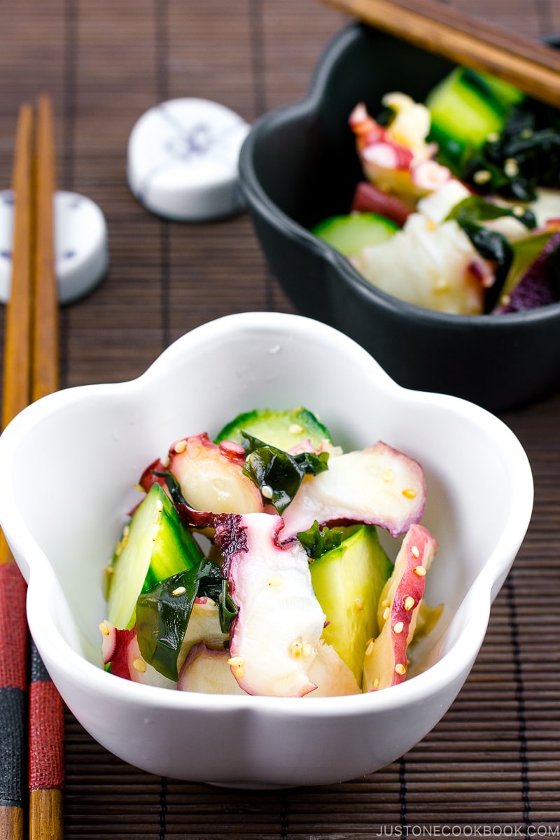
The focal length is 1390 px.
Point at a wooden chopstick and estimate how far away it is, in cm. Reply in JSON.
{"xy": [43, 260], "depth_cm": 38.8}
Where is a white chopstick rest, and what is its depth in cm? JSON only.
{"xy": [187, 159], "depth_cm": 42.6}
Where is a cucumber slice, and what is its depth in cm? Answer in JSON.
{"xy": [351, 593], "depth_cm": 29.6}
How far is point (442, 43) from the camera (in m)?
0.40
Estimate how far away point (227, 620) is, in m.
0.28
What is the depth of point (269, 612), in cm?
28.5
